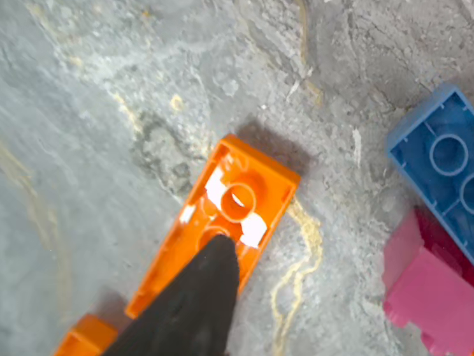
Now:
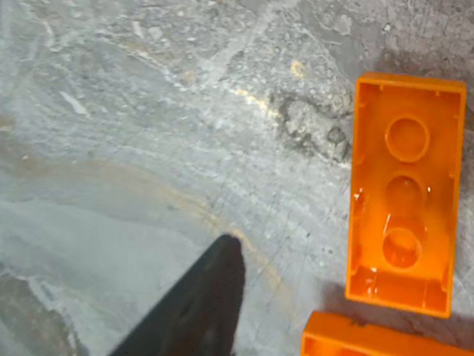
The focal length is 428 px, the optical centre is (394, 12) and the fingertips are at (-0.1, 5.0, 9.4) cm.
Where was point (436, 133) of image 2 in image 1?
[262, 207]
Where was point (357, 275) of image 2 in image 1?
[143, 297]
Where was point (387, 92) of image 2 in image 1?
[238, 158]
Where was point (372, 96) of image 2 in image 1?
[225, 156]
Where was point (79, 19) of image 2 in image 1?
out of view
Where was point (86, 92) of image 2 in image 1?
out of view
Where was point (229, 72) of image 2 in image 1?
[115, 77]
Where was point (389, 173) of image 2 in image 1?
[210, 223]
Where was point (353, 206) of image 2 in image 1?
[168, 237]
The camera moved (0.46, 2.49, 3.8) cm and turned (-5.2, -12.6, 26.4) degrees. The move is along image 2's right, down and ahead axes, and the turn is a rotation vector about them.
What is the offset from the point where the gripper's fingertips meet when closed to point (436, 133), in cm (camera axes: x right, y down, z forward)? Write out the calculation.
In image 1: (262, 207)
Lens distortion: small, but non-square pixels can throw off triangulation
Depth ≈ 12.5 cm
Right of the camera ≈ 1.2 cm
Down from the camera ≈ 3.3 cm
Offset = (right, down, depth) - fingertips = (1.2, 3.3, 12.5) - (-0.1, 5.0, 9.4) = (1.3, -1.7, 3.1) cm
Between the fingers? no
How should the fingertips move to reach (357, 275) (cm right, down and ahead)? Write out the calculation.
In image 1: (143, 297)
Lens distortion: small, but non-square pixels can throw off triangulation
Depth ≈ 13.2 cm
Right of the camera ≈ -1.1 cm
Down from the camera ≈ 7.6 cm
Offset = (right, down, depth) - fingertips = (-1.1, 7.6, 13.2) - (-0.1, 5.0, 9.4) = (-1.0, 2.6, 3.8) cm
Between the fingers? no
